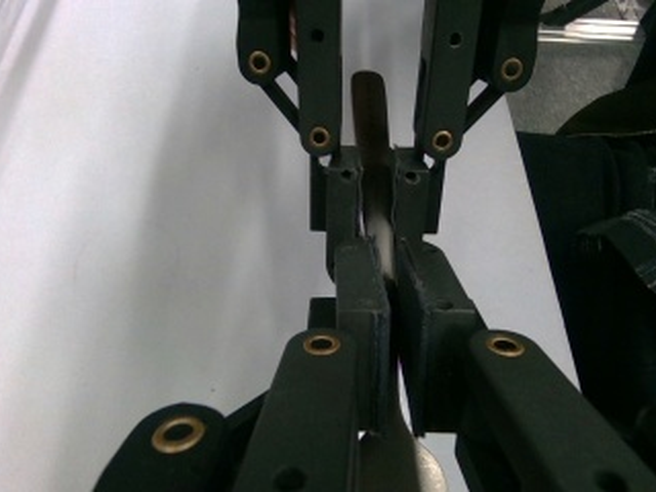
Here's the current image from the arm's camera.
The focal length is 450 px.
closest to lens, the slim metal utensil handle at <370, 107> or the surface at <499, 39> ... the surface at <499, 39>
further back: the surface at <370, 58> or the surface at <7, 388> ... the surface at <370, 58>
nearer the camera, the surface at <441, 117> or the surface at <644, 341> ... the surface at <441, 117>
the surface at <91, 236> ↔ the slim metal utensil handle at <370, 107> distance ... 0.12 m
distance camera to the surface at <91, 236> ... 0.18 m
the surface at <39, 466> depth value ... 0.14 m
